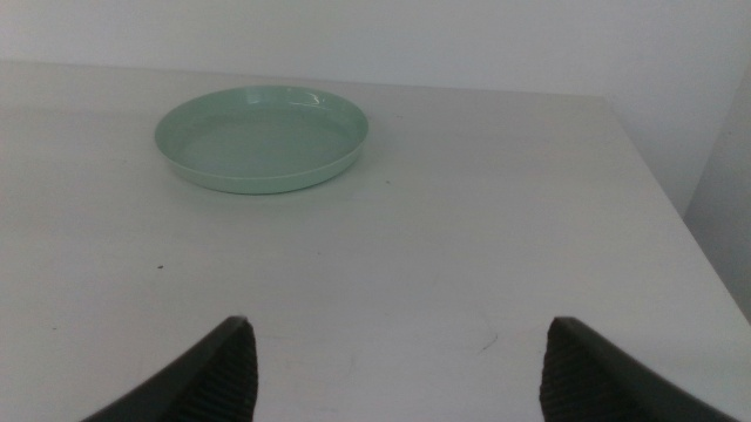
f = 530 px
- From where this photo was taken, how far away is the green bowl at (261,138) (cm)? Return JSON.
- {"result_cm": 48.7}
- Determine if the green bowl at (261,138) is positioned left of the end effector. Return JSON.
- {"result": true}
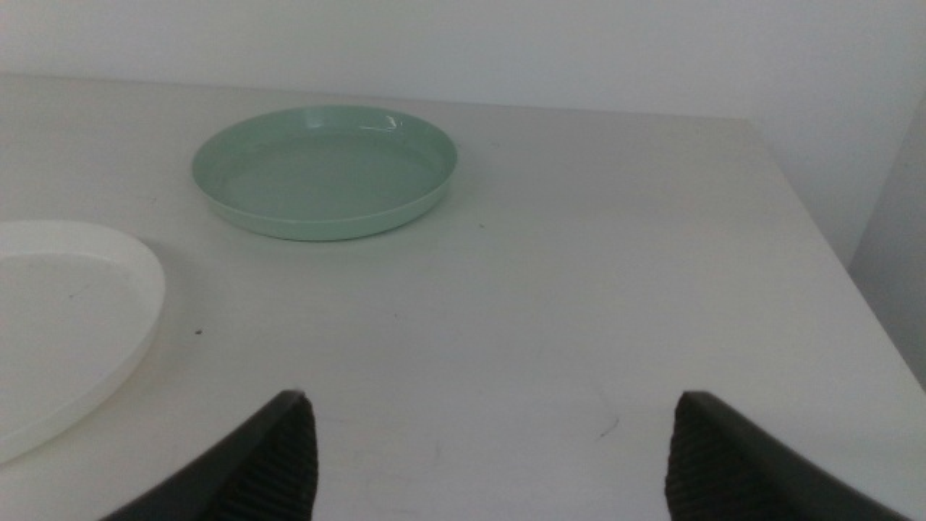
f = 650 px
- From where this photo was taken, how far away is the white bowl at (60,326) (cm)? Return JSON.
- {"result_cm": 33.8}
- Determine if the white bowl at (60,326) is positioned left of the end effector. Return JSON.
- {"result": true}
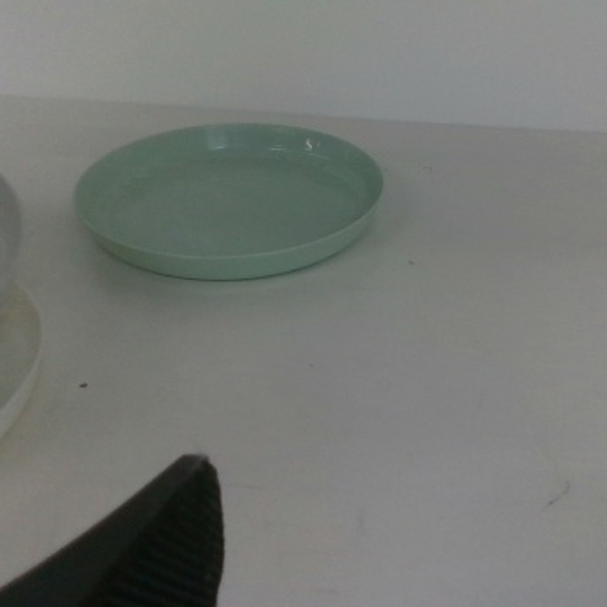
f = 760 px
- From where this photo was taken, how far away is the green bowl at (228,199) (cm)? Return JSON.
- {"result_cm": 48.7}
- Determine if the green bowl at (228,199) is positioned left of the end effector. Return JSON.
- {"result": true}
